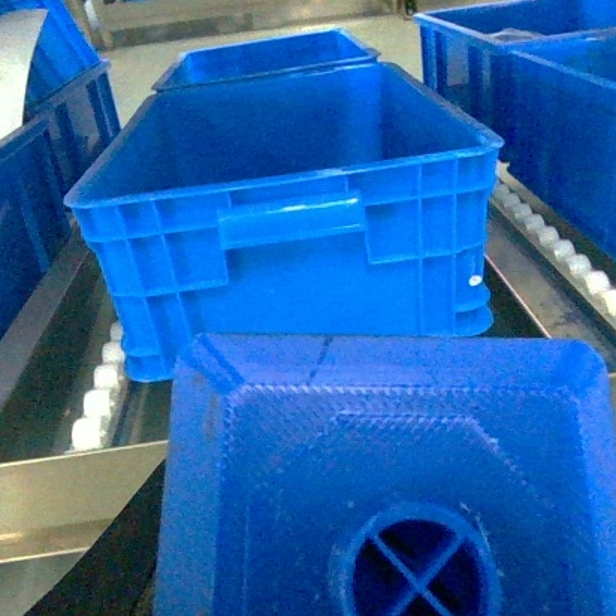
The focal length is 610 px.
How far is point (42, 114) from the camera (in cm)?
75.4
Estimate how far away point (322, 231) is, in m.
0.425
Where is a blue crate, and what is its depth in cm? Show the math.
Location: (317, 219)
Endpoints: (91, 245), (490, 187)
Size in pixels = sqrt((490 - 91)^2 + (245 - 187)^2) = 403 px
Actual size ≈ 29.4 cm
Distance = focal length * actual size / size in pixels = 610 * 29.4 / 403 = 44.5 cm
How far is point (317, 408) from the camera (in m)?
0.062
